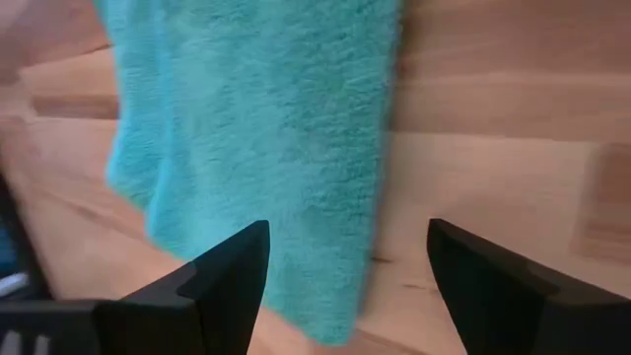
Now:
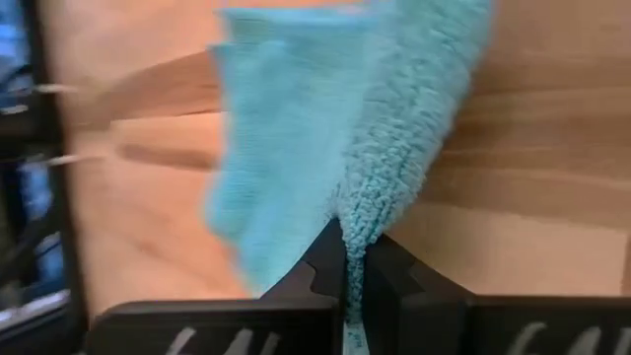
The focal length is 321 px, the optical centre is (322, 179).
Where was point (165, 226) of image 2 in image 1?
[96, 187]
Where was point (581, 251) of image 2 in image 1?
[535, 172]
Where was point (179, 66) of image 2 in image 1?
out of view
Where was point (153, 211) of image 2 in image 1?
[82, 172]
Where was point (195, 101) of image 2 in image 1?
[95, 32]
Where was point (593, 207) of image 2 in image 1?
[551, 114]
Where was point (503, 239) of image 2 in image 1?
[446, 165]
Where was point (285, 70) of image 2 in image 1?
out of view
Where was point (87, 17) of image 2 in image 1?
out of view
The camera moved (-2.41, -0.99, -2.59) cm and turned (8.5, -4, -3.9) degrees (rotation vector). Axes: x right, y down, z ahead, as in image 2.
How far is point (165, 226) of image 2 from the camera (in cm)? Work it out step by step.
In image 1: (96, 187)
Lens distortion: small
Without the rotation = (96, 187) rotated by (-8.5, 4, 3.9) degrees = (124, 219)
Disparity in x = 124 - 165 = -41 px
Pixels from centre = 124 - 322 = -198 px
Depth = (focal length * move right - pixels from centre * move ahead) / disparity = (321 * (-2.41) - (-198) * (-2.59)) / (-41) = (-773.61 - 512.82) / (-41) = -1286.43 / (-41) = 31.4 cm
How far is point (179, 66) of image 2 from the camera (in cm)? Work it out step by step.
In image 1: out of view, so can't triangulate
Depth ~ 25.0 cm
